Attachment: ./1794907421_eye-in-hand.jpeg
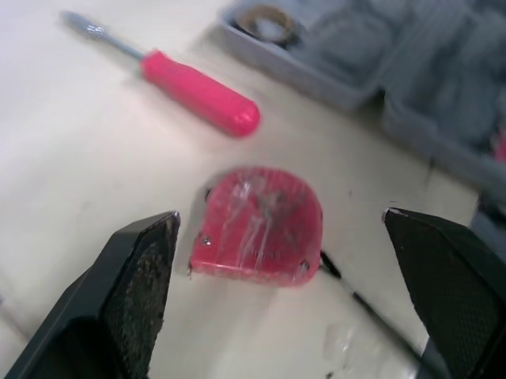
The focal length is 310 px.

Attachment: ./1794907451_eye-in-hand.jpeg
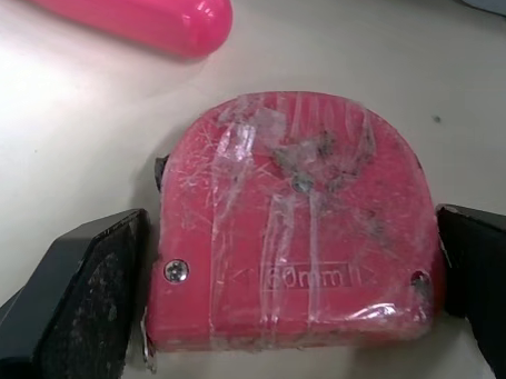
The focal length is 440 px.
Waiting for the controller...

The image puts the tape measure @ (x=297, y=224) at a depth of 8.5 cm.
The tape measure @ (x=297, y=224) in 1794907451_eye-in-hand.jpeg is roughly 5.5 cm across.
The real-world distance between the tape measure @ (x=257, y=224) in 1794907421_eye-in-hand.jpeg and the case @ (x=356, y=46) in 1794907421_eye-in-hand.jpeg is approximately 14.6 cm.
